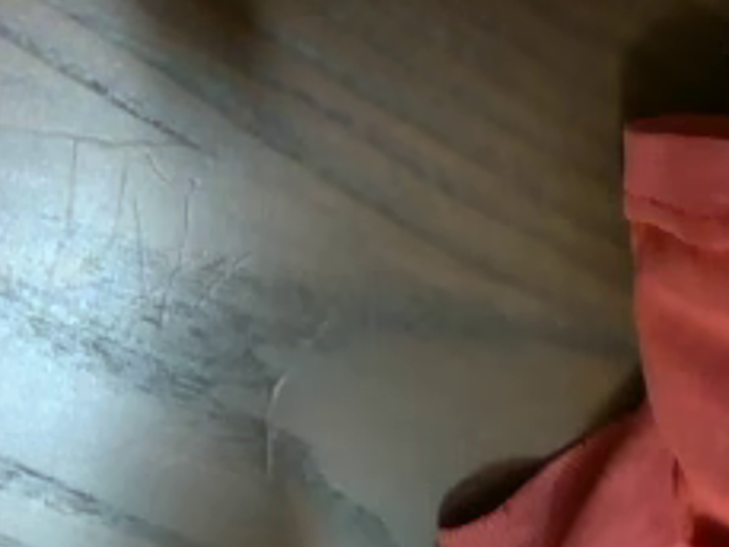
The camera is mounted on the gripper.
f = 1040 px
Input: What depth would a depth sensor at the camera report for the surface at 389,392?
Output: 20.3 centimetres
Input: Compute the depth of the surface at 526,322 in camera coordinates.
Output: 20.0 centimetres
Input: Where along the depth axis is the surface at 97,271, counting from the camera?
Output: 19.0 centimetres
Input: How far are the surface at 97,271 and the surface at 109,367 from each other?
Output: 1.9 centimetres
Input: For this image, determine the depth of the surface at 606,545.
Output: 21.4 centimetres
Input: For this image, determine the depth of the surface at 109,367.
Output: 19.6 centimetres
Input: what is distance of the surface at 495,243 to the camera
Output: 19.3 centimetres
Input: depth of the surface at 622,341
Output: 20.4 centimetres
